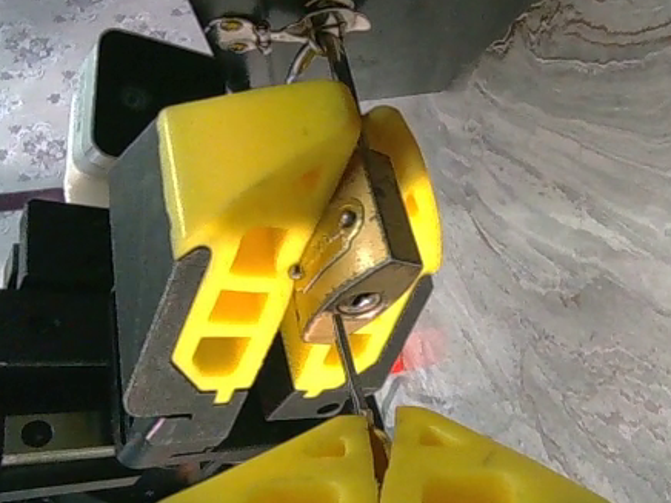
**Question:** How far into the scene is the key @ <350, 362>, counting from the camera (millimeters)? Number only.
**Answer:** 118

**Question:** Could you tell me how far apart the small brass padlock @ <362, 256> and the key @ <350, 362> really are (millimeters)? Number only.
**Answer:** 25

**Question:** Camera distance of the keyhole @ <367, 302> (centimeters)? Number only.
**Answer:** 11

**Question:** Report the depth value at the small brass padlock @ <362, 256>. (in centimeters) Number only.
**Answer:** 10

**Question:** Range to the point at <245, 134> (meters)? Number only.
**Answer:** 0.11

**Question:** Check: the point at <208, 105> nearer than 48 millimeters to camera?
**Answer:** Nope

